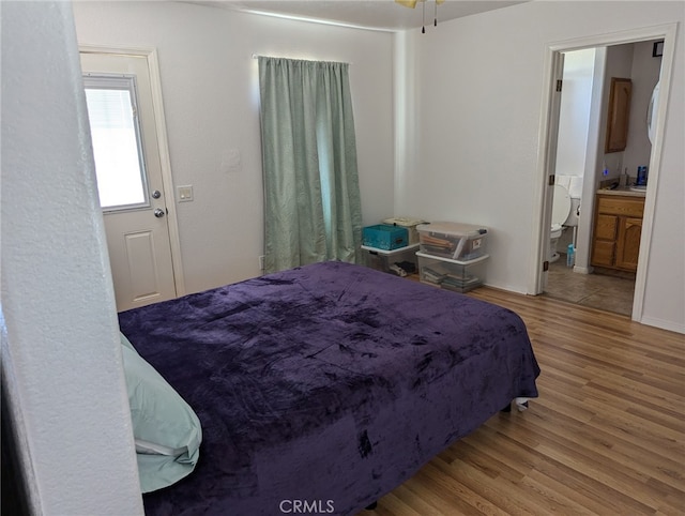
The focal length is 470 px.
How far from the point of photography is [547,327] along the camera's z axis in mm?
3639

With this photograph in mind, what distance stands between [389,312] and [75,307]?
1.81m

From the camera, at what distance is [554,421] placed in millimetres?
2473

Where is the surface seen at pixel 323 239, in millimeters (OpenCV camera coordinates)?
(-183, -183, 4594)

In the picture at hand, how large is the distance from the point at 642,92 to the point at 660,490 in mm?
4335

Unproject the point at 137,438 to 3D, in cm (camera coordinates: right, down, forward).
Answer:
(-58, 51, 133)

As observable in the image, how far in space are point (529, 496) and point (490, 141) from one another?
127 inches

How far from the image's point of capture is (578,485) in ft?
6.64

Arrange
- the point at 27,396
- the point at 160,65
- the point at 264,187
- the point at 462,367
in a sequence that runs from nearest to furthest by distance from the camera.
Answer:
the point at 27,396, the point at 462,367, the point at 160,65, the point at 264,187

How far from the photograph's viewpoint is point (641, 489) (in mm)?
1990

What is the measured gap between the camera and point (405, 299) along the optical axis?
2.64 m

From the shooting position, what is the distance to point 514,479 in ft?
6.80

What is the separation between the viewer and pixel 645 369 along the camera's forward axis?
296 cm

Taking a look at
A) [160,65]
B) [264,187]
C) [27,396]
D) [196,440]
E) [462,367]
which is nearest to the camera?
[27,396]

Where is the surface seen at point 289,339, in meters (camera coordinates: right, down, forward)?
(-0.25, 0.38, 2.18)

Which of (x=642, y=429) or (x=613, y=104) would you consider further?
(x=613, y=104)

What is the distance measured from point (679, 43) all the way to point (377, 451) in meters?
3.36

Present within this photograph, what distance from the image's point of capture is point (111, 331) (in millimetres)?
870

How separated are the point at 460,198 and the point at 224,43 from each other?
261 cm

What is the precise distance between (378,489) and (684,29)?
3.50 meters

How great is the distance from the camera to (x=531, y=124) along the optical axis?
159 inches

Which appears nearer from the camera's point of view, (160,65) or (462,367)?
(462,367)
